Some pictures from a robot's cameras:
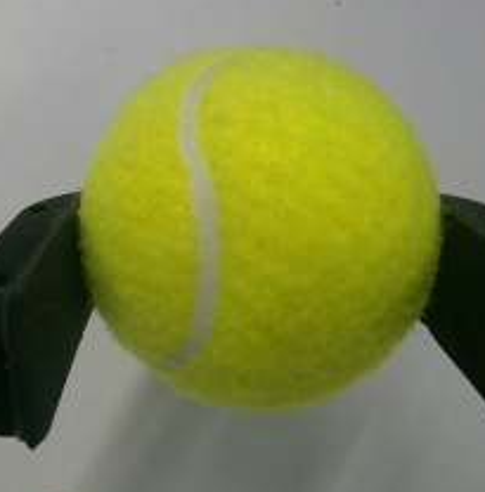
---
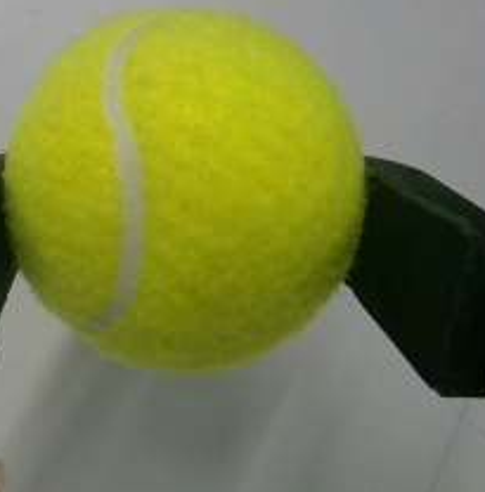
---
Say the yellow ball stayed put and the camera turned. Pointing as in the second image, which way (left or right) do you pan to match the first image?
Left
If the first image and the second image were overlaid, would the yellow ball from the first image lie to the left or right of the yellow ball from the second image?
Right
